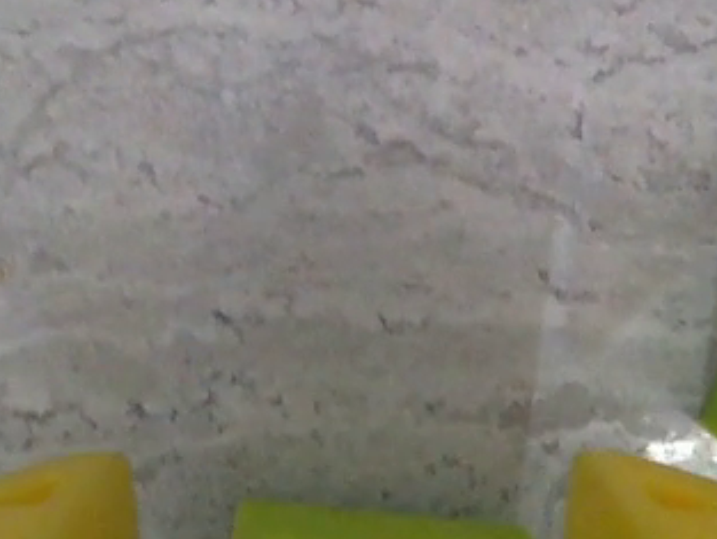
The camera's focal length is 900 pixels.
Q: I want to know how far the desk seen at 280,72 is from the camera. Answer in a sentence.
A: The desk seen at 280,72 lies at roughly 9.7 centimeters from the camera.
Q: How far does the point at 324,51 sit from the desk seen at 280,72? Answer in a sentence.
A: The desk seen at 280,72 and the point at 324,51 sit about 0.5 centimeters from each other.
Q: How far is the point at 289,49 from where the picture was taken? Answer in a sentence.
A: Relative to the camera, the point at 289,49 sits at a depth of 9.6 centimeters.
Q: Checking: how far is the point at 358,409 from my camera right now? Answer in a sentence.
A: The point at 358,409 sits 10.3 centimeters from the camera.
